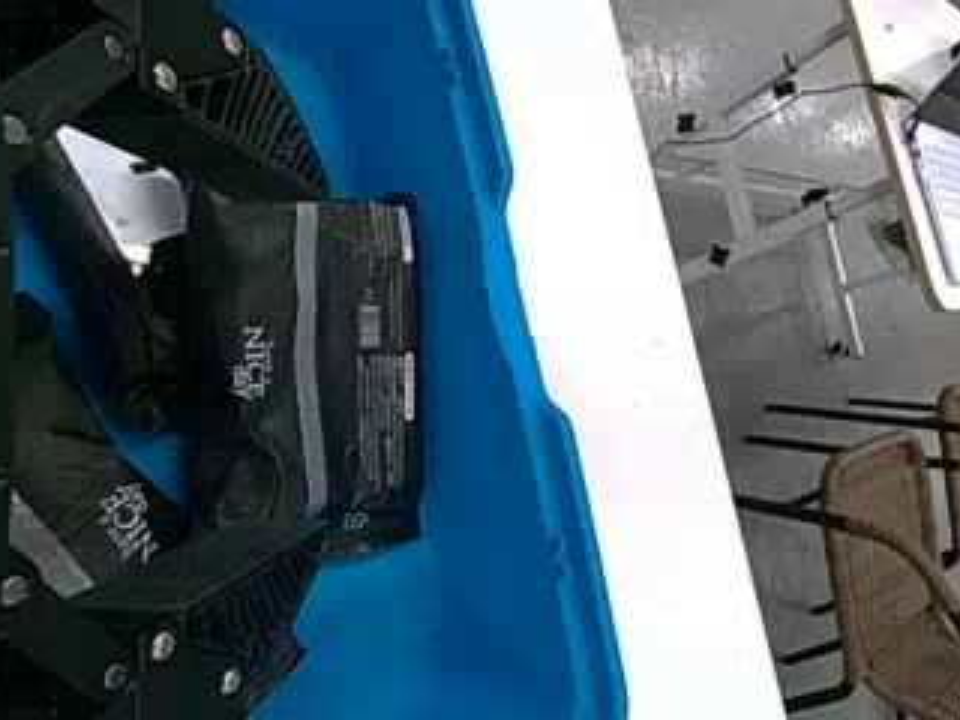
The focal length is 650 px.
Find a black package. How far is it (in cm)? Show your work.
Position in the image: (298, 322)
Endpoints: (191, 374), (416, 367)
Span in the image = √((416 - 191)² + (374 - 367)²) = 225 px
Real span ≈ 7.2 cm
Distance from the camera = focal length · real span / span in the image = 650 · 7.2 / 225 = 20.8 cm
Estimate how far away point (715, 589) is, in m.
0.377
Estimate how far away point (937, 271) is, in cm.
86.9
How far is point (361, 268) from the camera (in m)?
0.219
